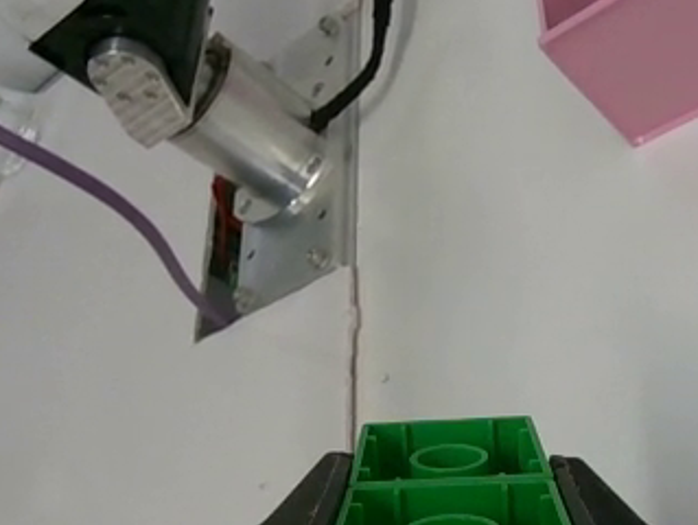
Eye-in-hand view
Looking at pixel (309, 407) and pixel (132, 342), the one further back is pixel (132, 342).
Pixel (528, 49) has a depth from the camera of 44.4 centimeters.
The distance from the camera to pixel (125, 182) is 71.8 centimeters.
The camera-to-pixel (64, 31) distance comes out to 43.5 centimeters.
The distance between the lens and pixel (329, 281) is 47.0 centimeters.
